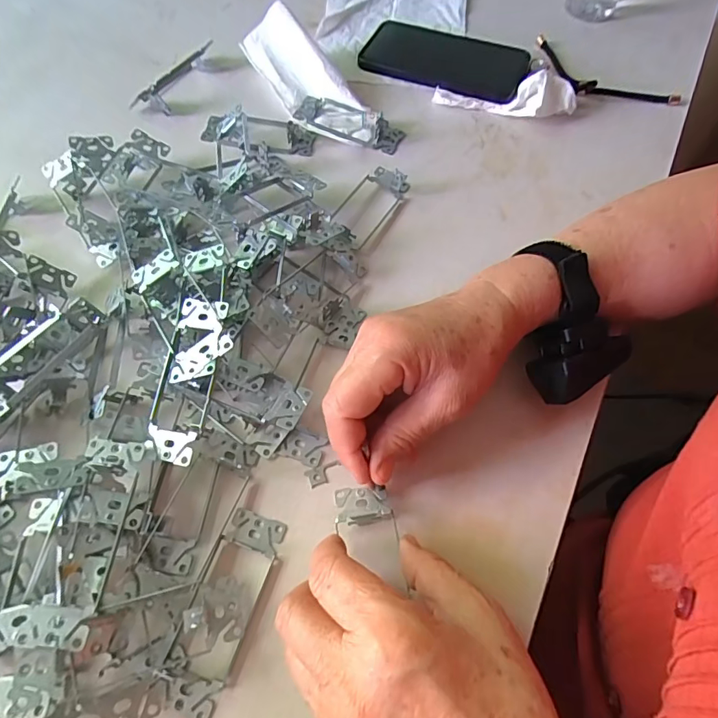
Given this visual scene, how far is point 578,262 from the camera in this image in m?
0.28

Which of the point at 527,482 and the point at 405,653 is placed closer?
the point at 405,653

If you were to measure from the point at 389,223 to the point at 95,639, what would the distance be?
34.4 centimetres

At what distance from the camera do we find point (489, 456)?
0.993 ft

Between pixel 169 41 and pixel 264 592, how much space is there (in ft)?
1.80

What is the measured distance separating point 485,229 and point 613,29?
316 millimetres

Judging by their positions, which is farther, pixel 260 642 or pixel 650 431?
pixel 650 431

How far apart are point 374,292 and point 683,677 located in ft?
0.90

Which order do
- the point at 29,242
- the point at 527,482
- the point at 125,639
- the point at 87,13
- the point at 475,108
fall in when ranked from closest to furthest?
1. the point at 125,639
2. the point at 527,482
3. the point at 29,242
4. the point at 475,108
5. the point at 87,13

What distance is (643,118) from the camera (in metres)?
0.44

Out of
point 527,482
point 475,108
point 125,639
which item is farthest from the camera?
point 475,108

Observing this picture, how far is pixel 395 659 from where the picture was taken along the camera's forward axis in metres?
0.17

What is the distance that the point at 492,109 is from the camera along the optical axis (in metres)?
0.43

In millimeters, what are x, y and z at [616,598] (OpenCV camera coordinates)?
(149, 139, 262)

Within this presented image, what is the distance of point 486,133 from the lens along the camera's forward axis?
42.2cm

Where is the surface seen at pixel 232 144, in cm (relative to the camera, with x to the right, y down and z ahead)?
(-11.6, -19.7, 41.7)

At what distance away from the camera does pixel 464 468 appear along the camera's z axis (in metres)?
0.30

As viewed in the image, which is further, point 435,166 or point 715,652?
point 435,166

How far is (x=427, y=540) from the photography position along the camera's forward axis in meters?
0.28

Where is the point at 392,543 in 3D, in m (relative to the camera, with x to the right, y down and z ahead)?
(0.020, 0.113, 0.278)

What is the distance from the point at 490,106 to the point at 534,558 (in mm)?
391

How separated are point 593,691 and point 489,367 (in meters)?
0.20

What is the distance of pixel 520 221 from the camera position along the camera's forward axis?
1.260 ft
